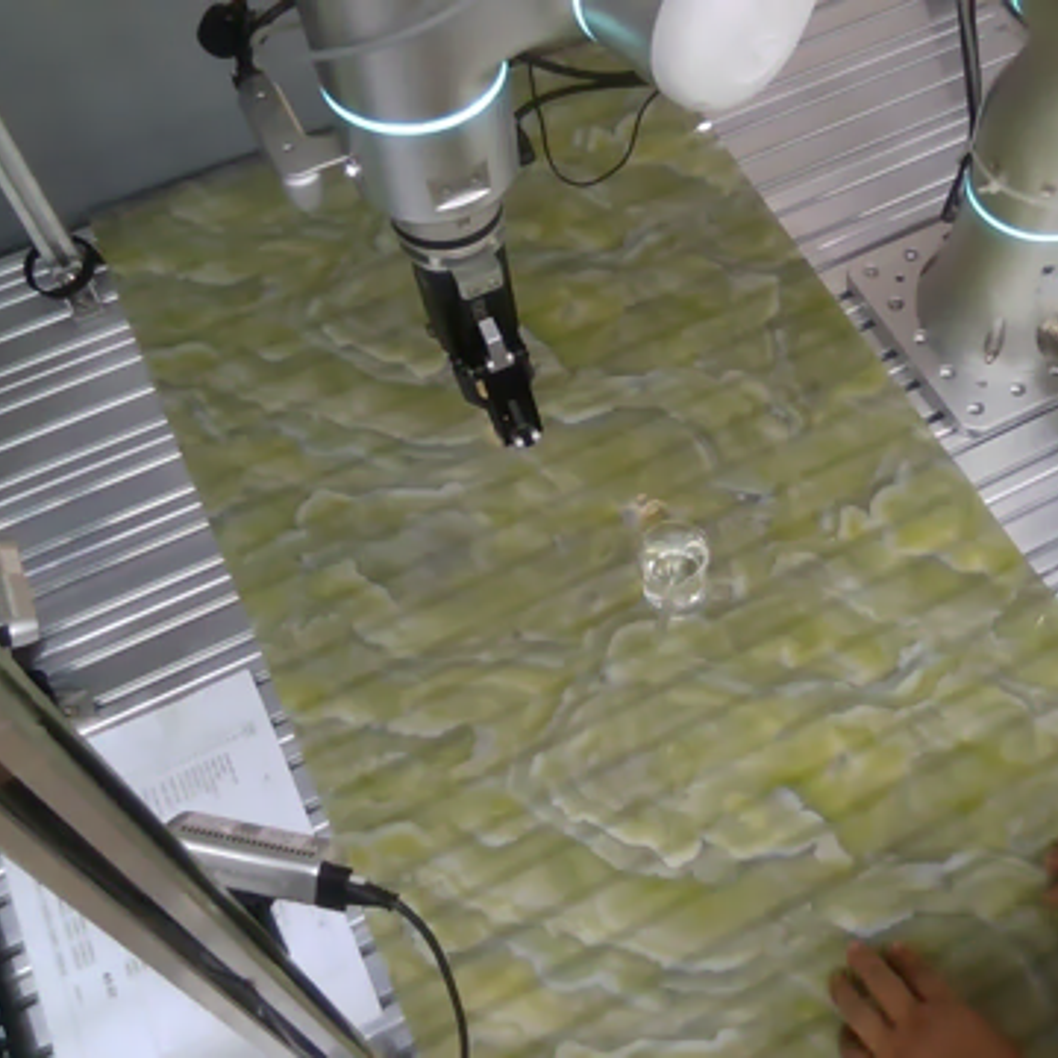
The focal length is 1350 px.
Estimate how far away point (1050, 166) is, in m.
1.047
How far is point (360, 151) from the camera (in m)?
0.738
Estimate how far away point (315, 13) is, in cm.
65.8
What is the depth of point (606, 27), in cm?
67.8
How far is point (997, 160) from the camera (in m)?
1.074
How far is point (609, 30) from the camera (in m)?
0.678
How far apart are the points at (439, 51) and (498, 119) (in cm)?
7.9
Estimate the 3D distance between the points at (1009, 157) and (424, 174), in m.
0.513
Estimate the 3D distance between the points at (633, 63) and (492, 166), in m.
0.119
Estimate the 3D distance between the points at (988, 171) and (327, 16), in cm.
59.9
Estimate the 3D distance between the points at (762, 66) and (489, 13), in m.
0.139
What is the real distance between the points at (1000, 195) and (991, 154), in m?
0.035
